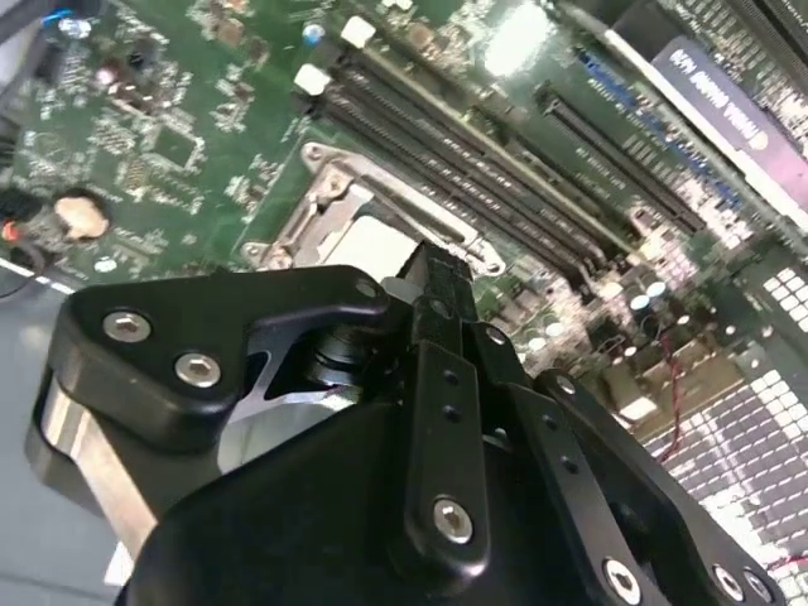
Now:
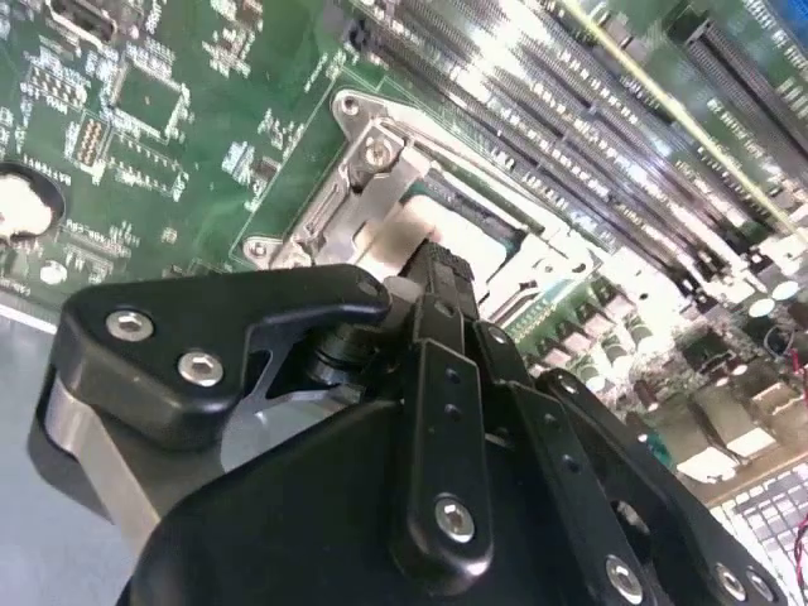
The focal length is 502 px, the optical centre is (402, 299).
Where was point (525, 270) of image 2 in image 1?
hidden
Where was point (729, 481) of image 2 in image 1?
hidden
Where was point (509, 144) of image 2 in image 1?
[429, 179]
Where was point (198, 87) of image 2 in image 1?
[209, 139]
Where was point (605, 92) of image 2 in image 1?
[493, 145]
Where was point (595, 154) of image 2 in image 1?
[495, 186]
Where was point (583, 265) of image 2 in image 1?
[498, 266]
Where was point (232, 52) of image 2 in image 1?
[231, 117]
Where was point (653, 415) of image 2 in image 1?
hidden
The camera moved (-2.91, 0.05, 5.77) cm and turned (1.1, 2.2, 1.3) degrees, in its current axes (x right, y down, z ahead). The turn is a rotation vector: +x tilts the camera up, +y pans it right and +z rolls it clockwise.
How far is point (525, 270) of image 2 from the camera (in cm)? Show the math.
Same point in image 1: hidden, so can't triangulate
Depth by eye ≈ 17.1 cm
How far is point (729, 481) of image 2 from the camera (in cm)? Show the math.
Same point in image 1: hidden, so can't triangulate
Depth by eye ≈ 21.2 cm
